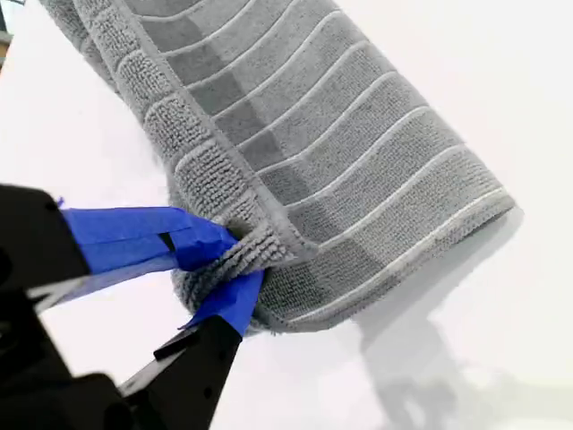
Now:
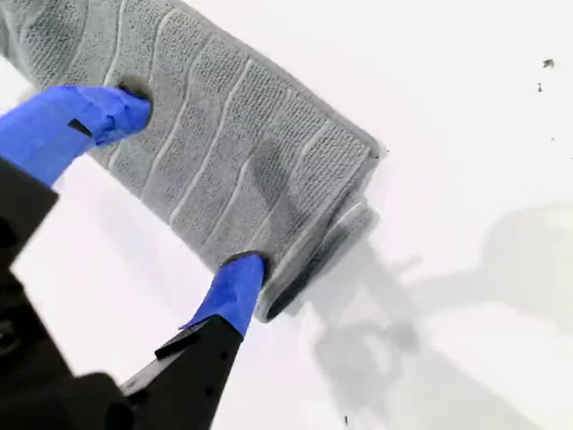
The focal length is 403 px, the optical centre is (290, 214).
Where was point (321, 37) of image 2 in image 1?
[482, 89]
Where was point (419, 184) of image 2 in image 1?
[554, 258]
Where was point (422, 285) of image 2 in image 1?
[529, 372]
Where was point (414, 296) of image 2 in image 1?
[516, 383]
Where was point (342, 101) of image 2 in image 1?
[487, 155]
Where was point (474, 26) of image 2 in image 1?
out of view
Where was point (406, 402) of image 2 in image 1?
out of view
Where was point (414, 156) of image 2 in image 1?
[556, 227]
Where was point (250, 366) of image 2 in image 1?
[312, 400]
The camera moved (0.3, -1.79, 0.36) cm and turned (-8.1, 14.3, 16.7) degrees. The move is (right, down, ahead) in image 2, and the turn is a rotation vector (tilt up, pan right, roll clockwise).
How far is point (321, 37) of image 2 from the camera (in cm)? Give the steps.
Same point in image 1: (482, 89)
Lens distortion: small
With the camera's turn undone = (482, 89) rotated by (8.1, -14.3, -16.7) degrees = (328, -1)
Shift in y = -1 − 37 = -38 px
Pixels from centre = -1 − 214 = -215 px
Depth = (focal length × move down − pixels from centre × move ahead) / shift = (403 × (-1.79) − (-215) × 0.36) / (-38) = (-721.37 − (-77.4)) / (-38) = -643.97 / (-38) = 16.9 cm
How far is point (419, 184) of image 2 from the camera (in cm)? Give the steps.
Same point in image 1: (554, 258)
Lens distortion: small
With the camera's turn undone = (554, 258) rotated by (8.1, -14.3, -16.7) degrees = (424, 144)
Shift in y = 144 − 184 = -40 px
Pixels from centre = 144 − 214 = -70 px
Depth = (focal length × move down − pixels from centre × move ahead) / shift = (403 × (-1.79) − (-70) × 0.36) / (-40) = (-721.37 − (-25.2)) / (-40) = -696.17 / (-40) = 17.4 cm
